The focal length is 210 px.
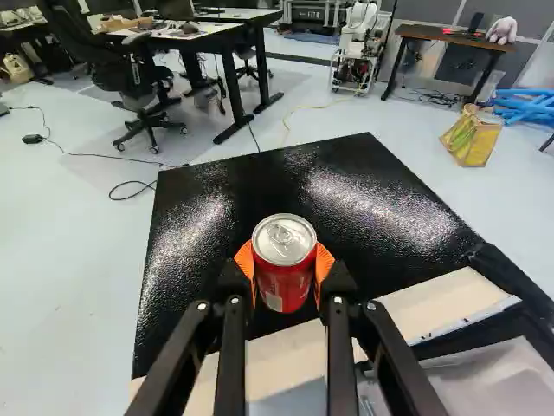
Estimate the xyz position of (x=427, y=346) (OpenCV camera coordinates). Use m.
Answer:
(0.287, 0.263, 0.413)

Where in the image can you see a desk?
(215, 31)

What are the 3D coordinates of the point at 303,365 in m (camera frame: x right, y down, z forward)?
(0.018, 0.149, 0.206)

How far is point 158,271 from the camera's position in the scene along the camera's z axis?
0.273 metres

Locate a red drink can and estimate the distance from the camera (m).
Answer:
[285,261], 0.157 m

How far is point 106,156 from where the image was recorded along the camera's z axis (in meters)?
1.810

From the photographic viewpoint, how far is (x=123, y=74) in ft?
4.612

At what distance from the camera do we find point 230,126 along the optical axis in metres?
2.039

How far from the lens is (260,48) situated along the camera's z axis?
2009 millimetres

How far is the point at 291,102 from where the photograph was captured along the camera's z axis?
97.14 inches

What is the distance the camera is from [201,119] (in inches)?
88.49

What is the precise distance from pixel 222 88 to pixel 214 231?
2.920 m

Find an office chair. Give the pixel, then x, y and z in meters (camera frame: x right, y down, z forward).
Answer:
(134, 78), at (-1.043, -0.950, 1.401)

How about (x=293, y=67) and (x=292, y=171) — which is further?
(x=293, y=67)

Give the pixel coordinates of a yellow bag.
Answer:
(472, 135)

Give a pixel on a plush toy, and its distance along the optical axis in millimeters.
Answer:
(502, 29), 1754 millimeters

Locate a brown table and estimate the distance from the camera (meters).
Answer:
(450, 36), 1.937 meters

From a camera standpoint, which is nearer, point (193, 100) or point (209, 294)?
point (209, 294)

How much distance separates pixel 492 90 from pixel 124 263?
3.769 m

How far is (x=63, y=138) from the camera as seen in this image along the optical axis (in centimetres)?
203.1

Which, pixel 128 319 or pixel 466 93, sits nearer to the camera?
pixel 128 319

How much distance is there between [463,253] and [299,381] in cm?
26.9

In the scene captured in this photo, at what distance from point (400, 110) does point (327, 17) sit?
10.917 ft
